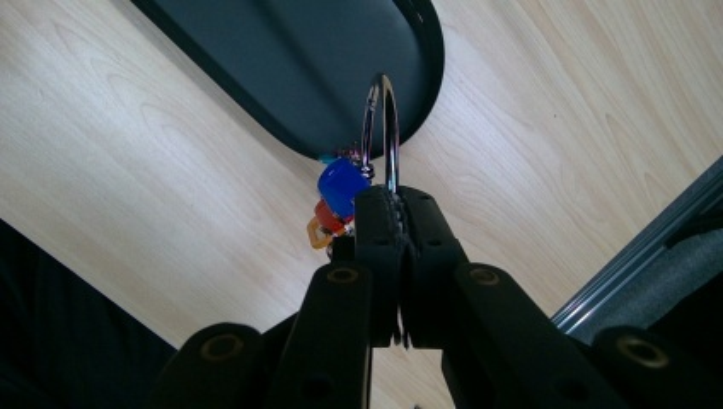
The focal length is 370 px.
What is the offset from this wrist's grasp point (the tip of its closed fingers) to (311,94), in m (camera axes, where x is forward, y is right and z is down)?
(0.184, -0.048, -0.094)

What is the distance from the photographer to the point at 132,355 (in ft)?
1.152

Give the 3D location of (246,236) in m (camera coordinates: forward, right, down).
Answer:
(0.313, -0.097, 0.027)

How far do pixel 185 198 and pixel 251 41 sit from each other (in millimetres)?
135

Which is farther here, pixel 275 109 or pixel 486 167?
pixel 486 167

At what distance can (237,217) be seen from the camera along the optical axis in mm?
309

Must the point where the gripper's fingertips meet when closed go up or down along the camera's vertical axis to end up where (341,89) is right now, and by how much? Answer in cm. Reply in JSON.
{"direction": "up", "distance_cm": 9.9}

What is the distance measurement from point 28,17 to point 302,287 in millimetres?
284

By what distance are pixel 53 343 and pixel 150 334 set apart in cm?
8.2

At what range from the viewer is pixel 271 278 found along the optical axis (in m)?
0.324

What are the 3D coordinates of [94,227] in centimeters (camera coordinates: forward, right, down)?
(29.5, -21.3, 1.9)

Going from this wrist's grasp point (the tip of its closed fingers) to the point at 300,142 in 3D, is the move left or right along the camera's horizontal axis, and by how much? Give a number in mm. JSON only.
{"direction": "left", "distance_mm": 58}

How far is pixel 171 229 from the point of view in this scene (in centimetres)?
30.3

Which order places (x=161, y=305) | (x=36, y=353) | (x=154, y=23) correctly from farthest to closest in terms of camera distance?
(x=36, y=353) → (x=161, y=305) → (x=154, y=23)

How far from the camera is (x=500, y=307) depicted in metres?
0.063

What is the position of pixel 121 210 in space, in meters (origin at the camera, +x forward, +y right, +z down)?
(0.295, -0.191, 0.005)

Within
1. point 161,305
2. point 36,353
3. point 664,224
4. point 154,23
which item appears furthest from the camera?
point 664,224

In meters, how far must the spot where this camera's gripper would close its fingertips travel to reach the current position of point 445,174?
0.230

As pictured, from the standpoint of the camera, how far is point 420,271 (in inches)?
3.18

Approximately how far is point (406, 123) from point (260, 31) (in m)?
0.135

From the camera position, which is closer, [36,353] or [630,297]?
[36,353]

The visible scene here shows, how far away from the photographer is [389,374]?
36.3 centimetres

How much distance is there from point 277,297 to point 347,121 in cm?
16.4

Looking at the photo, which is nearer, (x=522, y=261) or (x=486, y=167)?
(x=486, y=167)

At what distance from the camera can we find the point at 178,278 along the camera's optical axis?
0.311m

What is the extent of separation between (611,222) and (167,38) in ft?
1.403

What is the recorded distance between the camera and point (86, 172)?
0.286 m
